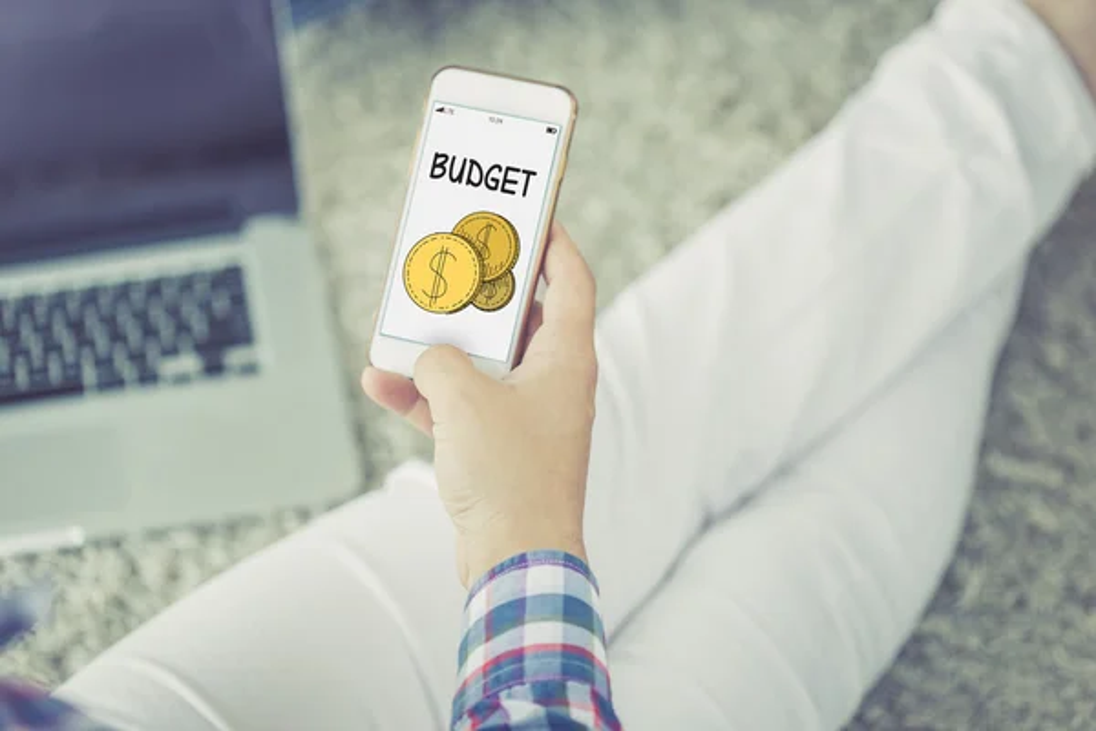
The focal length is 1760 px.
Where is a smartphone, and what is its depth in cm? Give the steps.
Position in the image: (475, 218)
Edges: (410, 371), (516, 79)
Apparent span = √((516 − 410)² + (371 − 79)²) = 311 px
Real span ≈ 13.7 cm
Depth = focal length × real span ÷ apparent span = 1760 × 13.7 ÷ 311 = 77.5 cm
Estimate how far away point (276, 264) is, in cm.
94.5
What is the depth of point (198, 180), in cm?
91.6
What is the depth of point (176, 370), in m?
0.918
